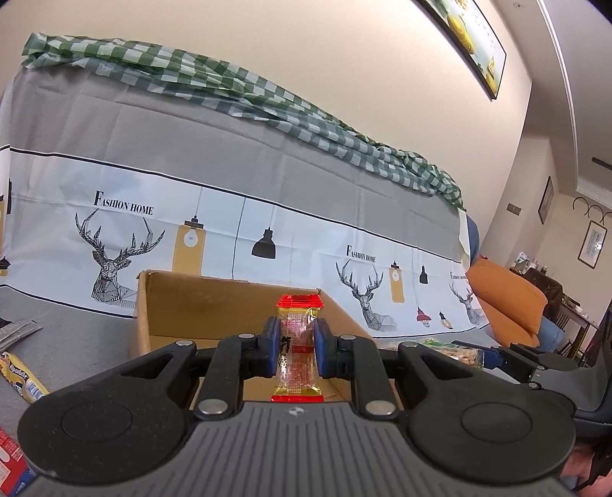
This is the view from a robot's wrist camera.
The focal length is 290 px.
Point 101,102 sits 0.395 meters from the camera.
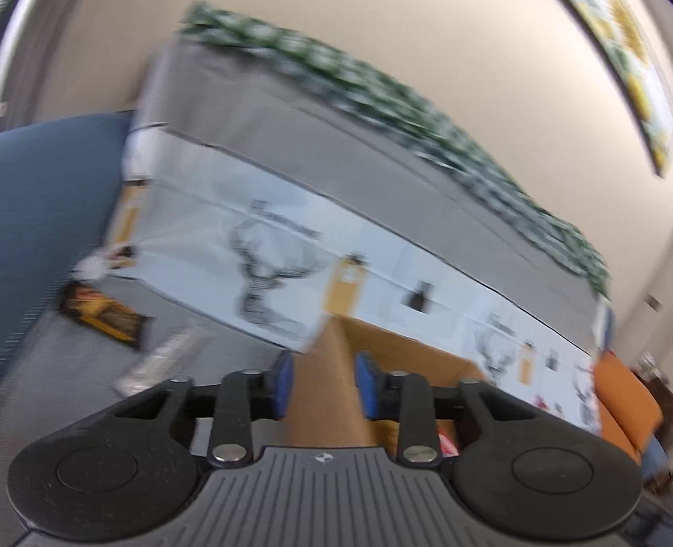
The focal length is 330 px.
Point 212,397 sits 0.087 meters from the camera.
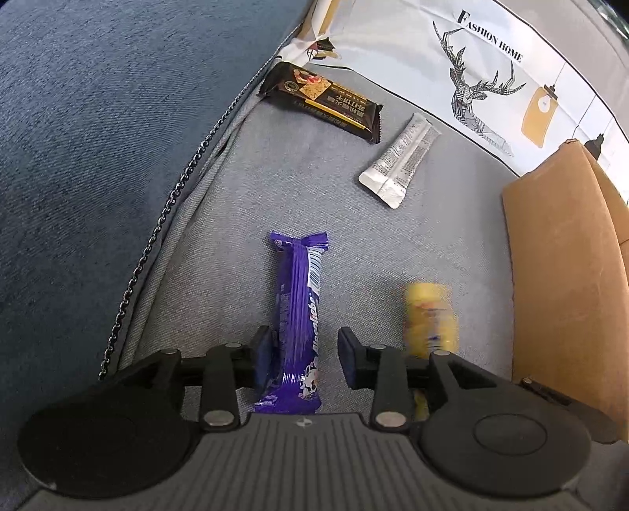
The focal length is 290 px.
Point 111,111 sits 0.072 meters from the camera.
